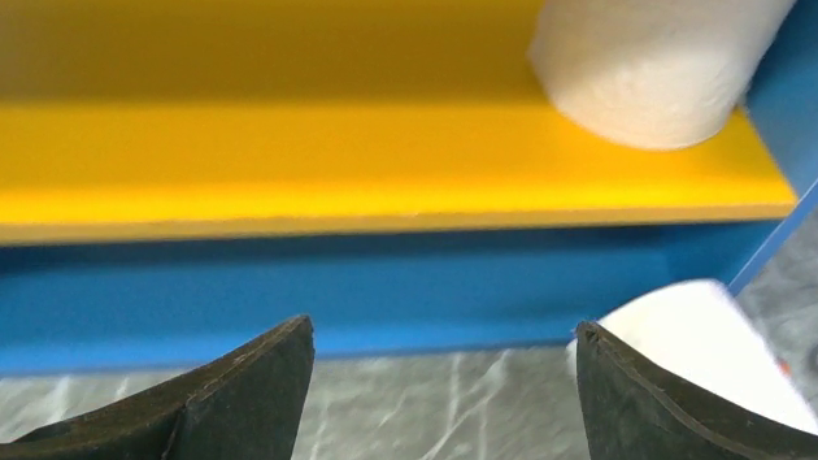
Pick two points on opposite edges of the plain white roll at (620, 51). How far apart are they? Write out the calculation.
Physical size ≈ 12.1 cm
Opposite edges: (529, 51), (765, 51)
Size in the image = 765 − 529 = 236 px
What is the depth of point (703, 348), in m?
0.276
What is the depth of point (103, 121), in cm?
27.4
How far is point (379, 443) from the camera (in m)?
0.335
